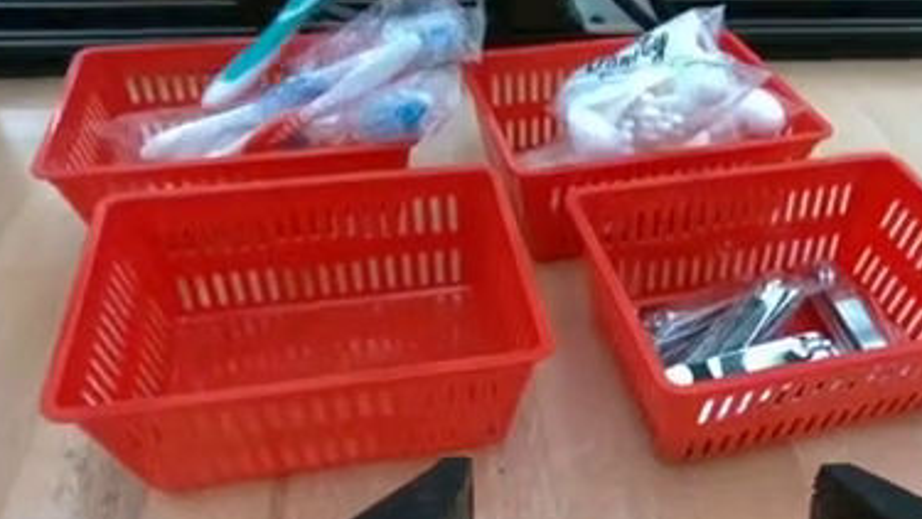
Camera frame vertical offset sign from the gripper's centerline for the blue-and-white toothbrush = Up
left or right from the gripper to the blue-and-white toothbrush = Left
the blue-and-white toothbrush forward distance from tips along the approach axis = 301 millimetres
